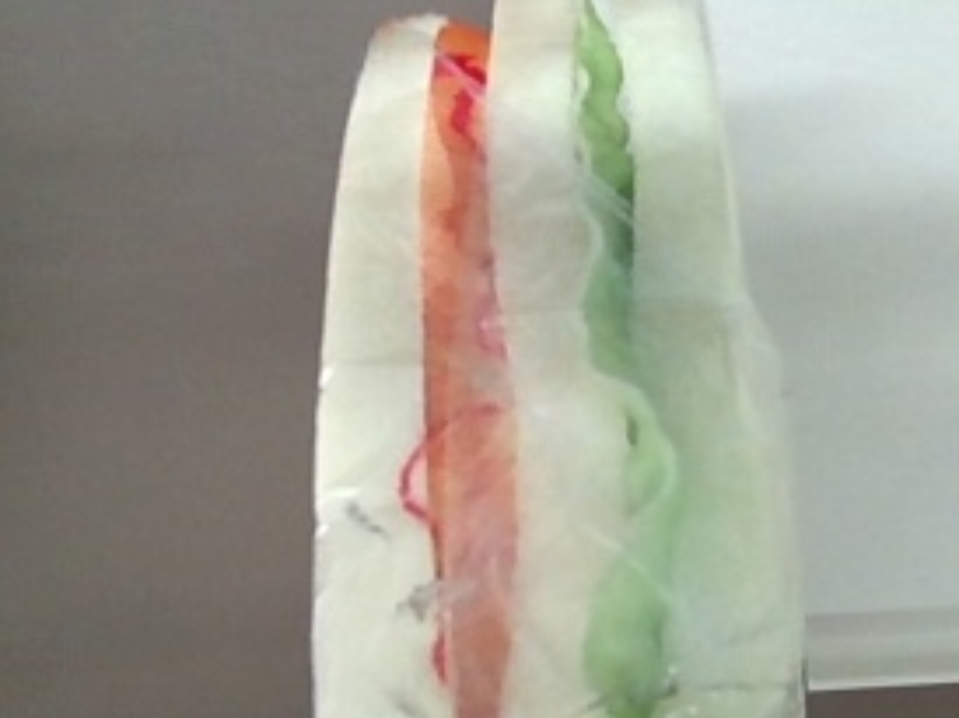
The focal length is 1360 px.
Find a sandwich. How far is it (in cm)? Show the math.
Position in the image: (558, 621)
Edge pixels: (316, 576), (792, 576)
Size in pixels = 792 - 316 = 476 px
True size ≈ 4.3 cm
Distance = focal length · true size / size in pixels = 1360 · 4.3 / 476 = 12.3 cm
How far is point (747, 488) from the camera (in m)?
0.127
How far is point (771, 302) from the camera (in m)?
0.362
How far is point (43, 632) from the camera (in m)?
0.384
